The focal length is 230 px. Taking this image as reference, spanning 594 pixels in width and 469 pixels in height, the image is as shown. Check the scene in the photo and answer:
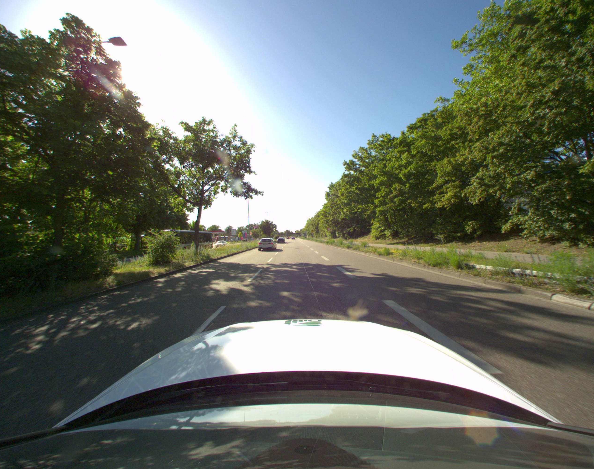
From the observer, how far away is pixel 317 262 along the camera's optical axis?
13.1m

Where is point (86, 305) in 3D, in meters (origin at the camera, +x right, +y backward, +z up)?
(-5.02, -5.50, -1.68)

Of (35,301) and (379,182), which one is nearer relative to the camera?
(35,301)

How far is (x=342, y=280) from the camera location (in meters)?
7.77

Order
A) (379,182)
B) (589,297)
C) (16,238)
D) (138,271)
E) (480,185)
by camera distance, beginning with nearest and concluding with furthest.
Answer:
(589,297), (16,238), (138,271), (480,185), (379,182)

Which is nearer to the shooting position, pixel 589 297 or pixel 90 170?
pixel 589 297

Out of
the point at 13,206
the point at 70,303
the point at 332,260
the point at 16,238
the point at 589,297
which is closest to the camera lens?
the point at 589,297

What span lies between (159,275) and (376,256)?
1262 cm

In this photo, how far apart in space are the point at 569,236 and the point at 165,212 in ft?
155

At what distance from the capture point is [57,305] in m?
5.23

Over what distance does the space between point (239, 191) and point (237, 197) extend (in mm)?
713

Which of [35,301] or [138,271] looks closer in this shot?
[35,301]

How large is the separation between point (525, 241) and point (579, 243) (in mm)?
2260

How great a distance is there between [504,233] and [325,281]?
12.5 m

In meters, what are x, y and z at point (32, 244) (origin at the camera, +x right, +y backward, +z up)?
(-6.16, -5.37, -0.24)

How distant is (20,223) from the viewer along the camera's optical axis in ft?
19.3

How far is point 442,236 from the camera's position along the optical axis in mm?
14968

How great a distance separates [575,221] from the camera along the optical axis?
861 centimetres

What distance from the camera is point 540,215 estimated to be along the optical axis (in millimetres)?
9489

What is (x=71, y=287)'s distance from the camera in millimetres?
6045

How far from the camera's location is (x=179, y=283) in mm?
7856

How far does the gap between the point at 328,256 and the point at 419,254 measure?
639 centimetres

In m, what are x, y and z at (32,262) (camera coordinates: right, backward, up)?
(-5.96, -5.20, -0.63)
